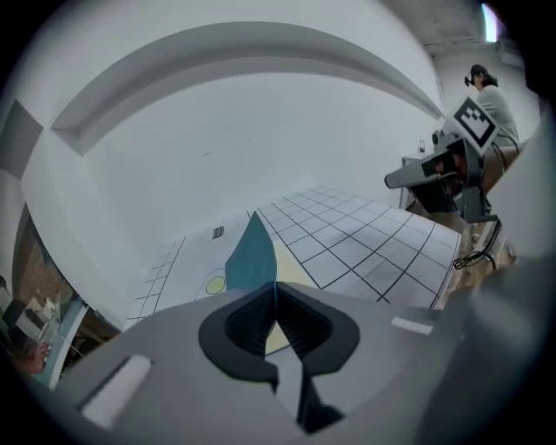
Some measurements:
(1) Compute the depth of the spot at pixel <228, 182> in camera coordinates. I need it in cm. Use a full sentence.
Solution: From the lens, the spot at pixel <228, 182> is about 49.1 centimetres away.
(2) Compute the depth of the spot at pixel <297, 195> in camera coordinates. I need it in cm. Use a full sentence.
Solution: From the lens, the spot at pixel <297, 195> is about 58.8 centimetres away.
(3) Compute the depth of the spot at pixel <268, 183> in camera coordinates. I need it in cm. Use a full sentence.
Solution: From the lens, the spot at pixel <268, 183> is about 55.7 centimetres away.
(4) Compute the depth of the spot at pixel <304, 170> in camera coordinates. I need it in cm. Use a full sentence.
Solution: From the lens, the spot at pixel <304, 170> is about 59.4 centimetres away.
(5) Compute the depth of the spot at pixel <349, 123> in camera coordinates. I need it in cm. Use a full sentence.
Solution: From the lens, the spot at pixel <349, 123> is about 57.5 centimetres away.
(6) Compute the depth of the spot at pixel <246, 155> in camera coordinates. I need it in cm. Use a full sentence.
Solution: From the lens, the spot at pixel <246, 155> is about 47.5 centimetres away.
